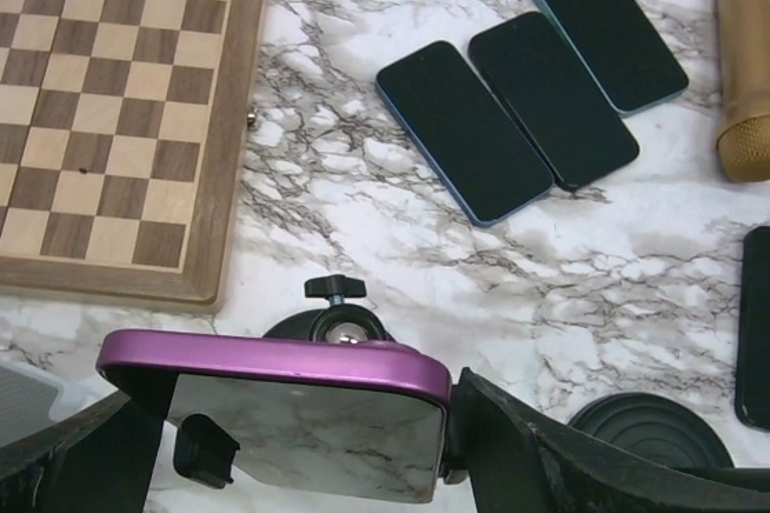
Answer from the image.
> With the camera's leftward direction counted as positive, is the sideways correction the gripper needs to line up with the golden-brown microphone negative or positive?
Negative.
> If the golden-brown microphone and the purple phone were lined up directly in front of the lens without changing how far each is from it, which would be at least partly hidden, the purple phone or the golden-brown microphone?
The golden-brown microphone.
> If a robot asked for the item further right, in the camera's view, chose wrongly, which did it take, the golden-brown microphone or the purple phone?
The purple phone.
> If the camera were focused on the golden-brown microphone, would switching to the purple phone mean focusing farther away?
No.
